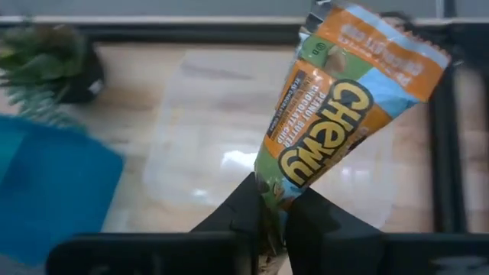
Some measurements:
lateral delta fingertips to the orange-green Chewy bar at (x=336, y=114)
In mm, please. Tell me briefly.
Something like 14 mm to the right.

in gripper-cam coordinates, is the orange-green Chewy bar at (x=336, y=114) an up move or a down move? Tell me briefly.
It has to go up to point at the orange-green Chewy bar at (x=336, y=114).

